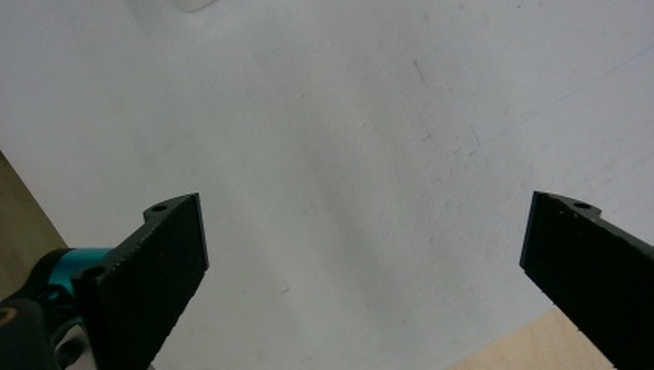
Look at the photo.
Q1. I'd like the distance from the camera to pixel [349, 289].
A1. about 20.9 centimetres

Q2. Work out how far pixel [573, 125] is from pixel [148, 174].
A2. about 25.9 centimetres

Q3. Say whether pixel [246, 333] is located less than 9 centimetres from the camera that shot this. (yes/no)
A3. no

Q4. Can you tell how far pixel [148, 174] is from the camera?
A4. about 19.7 centimetres

Q5. what is distance of pixel [542, 332] to the camera
A5. about 22.2 centimetres

Q6. Report the depth value at pixel [548, 330].
A6. about 22.2 centimetres

Q7. Give me the range from the camera to pixel [573, 125].
A7. about 20.6 centimetres

Q8. i need the depth for pixel [520, 17]
A8. about 19.8 centimetres

